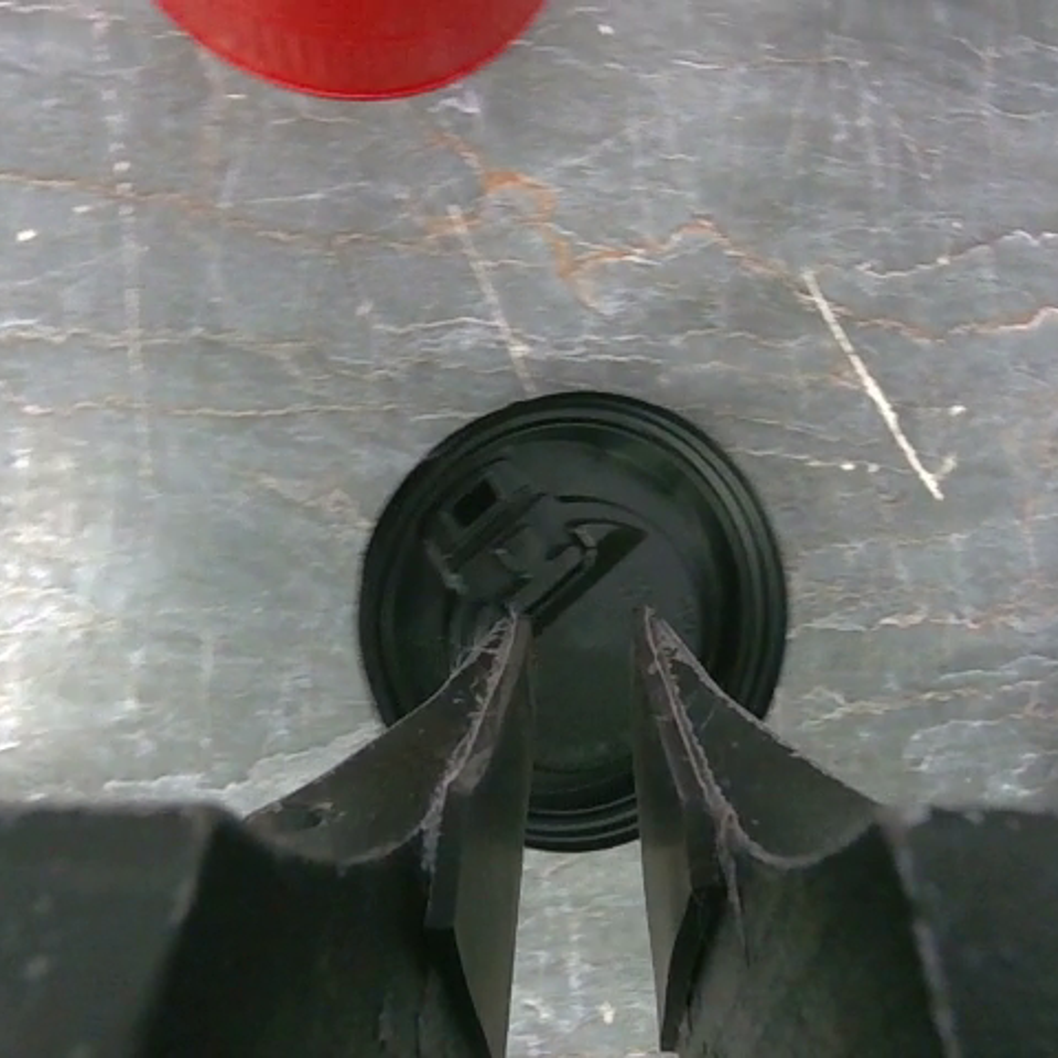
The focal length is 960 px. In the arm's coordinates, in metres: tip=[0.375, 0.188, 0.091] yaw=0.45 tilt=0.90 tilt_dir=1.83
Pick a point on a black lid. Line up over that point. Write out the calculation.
Black lid: pixel (571, 516)
Spot straight below the gripper: (528, 611)
Offset right in the image ≈ 0.010 m
Offset up in the image ≈ 0.020 m
Image right, in the arm's axes = (cos(yaw), sin(yaw)) = (cos(0.45), sin(0.45)) = (0.900, 0.435)
Image up, in the arm's axes = (-sin(yaw), cos(yaw)) = (-0.435, 0.900)
Move = offset right × image right + offset up × image up = 0.010 × (0.900, 0.435) + 0.020 × (-0.435, 0.900) = (0.000, 0.022) m
Target = tip + move = (0.375, 0.188) + (0.000, 0.022) = (0.375, 0.210) m
Distance to move = √(0.000² + 0.022²) = 0.022 m
Lined up before the move (within 0.02 m)? 0.022 ≥ 0.02, so no
